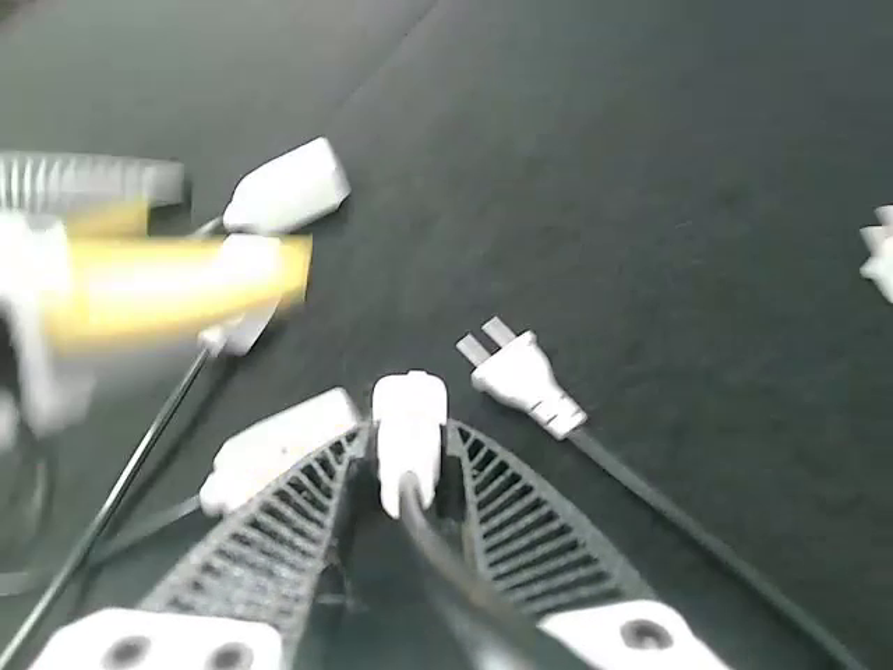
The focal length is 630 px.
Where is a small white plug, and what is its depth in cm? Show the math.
Pixel: (516, 376)
Endpoints: (495, 399), (550, 363)
Apparent size = √((550 - 495)² + (399 - 363)²) = 66 px
Physical size ≈ 2.3 cm
Depth = focal length × physical size / apparent size = 630 × 2.3 / 66 = 22.0 cm
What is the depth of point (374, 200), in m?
0.29
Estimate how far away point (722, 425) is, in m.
0.20
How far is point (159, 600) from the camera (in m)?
0.08
